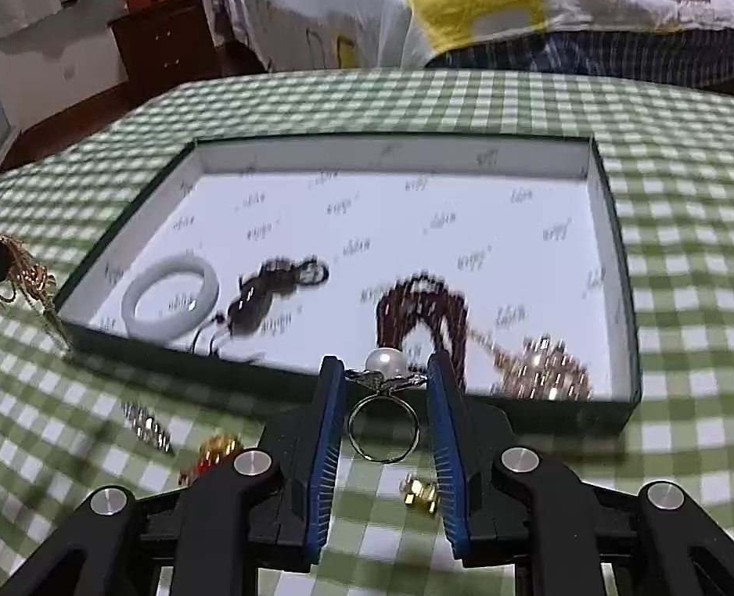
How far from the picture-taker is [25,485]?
209 millimetres

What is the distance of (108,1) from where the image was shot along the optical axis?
1.83 m

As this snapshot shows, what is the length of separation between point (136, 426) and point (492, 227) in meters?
0.24

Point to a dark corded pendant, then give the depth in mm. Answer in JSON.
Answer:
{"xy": [264, 299], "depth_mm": 275}

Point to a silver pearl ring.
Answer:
(385, 401)

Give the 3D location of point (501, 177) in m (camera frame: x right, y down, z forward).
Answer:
(0.097, -0.086, 0.330)

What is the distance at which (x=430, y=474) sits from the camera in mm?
196

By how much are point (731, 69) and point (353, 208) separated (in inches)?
43.36

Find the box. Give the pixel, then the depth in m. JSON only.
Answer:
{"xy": [608, 229], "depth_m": 0.245}

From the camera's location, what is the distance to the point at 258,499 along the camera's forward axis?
0.251 feet

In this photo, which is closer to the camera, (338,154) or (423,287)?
(423,287)

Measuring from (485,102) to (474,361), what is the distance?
0.33 meters

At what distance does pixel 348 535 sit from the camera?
0.597 feet

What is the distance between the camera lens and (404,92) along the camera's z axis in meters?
0.50

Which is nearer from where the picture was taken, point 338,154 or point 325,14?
point 338,154

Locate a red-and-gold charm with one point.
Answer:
(213,452)

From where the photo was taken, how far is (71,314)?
27.6 centimetres

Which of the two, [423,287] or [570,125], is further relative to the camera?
[570,125]

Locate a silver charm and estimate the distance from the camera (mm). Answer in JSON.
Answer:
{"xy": [148, 425], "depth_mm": 227}

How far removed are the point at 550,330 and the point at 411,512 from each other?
0.377ft

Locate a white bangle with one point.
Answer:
(171, 307)

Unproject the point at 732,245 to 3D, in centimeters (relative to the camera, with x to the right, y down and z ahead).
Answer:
(23.9, -2.8, 24.8)

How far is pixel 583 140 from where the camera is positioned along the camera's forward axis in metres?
0.29
